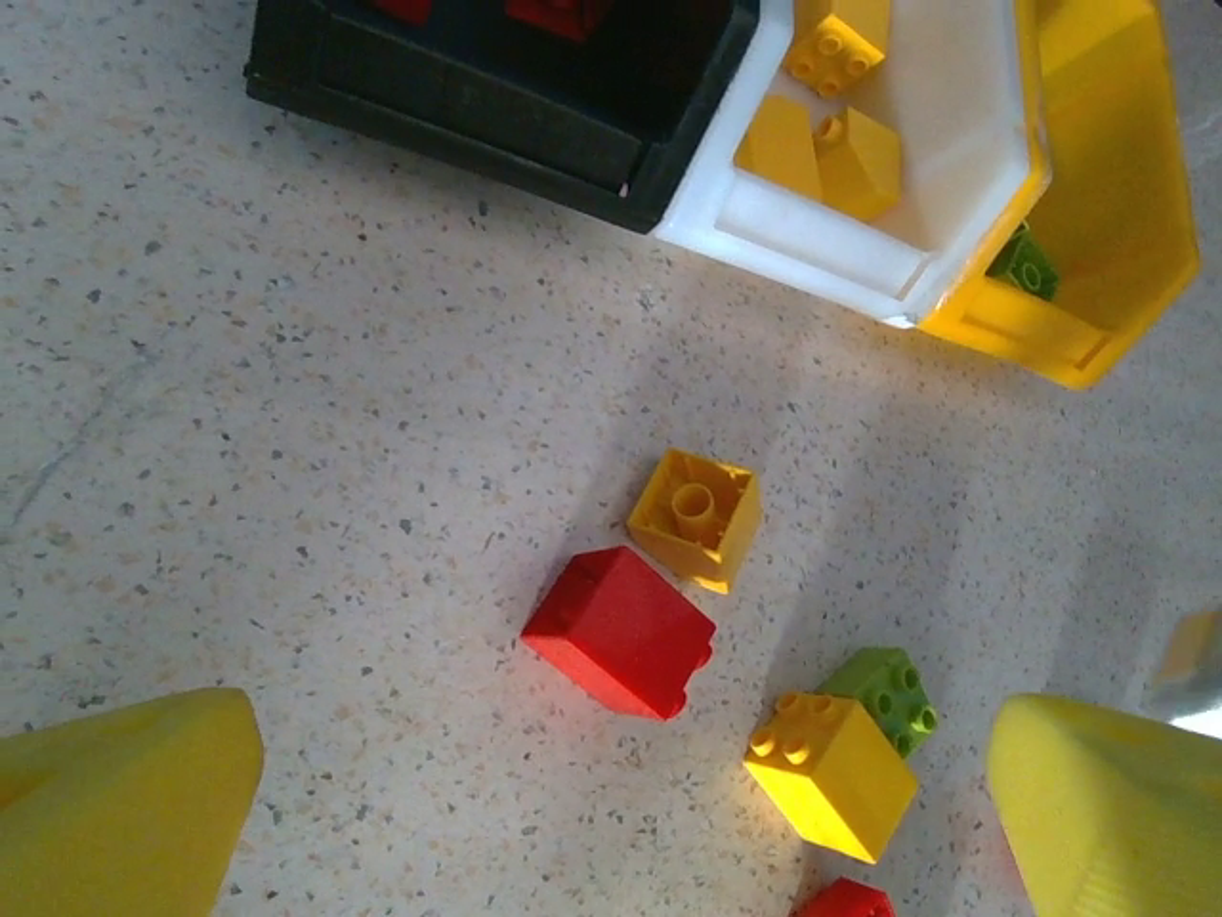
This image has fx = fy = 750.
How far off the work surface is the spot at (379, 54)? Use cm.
about 4.1 centimetres

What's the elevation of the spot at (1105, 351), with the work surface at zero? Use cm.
about 4.3 centimetres

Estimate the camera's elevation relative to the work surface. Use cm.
about 21.0 centimetres

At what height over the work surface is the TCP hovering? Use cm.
about 12.4 centimetres

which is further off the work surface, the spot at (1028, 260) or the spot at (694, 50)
the spot at (694, 50)

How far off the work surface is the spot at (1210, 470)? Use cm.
about 0.0 centimetres

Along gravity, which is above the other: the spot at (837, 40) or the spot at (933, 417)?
the spot at (837, 40)

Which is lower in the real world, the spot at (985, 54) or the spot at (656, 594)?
the spot at (656, 594)

